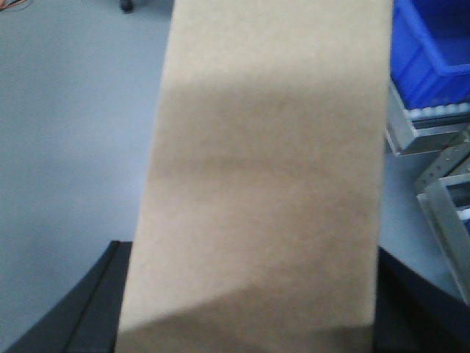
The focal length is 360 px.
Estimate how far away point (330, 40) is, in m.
0.088
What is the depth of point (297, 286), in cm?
7.9
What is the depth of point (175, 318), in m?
0.080
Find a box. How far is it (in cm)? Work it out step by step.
Location: (272, 162)
Edges: (149, 169), (381, 184)
Size in the image = √((381 − 149)² + (184 − 169)²) = 232 px
True size ≈ 5.4 cm
Distance from the camera = focal length × true size ÷ size in the image = 360 × 5.4 ÷ 232 = 8.4 cm
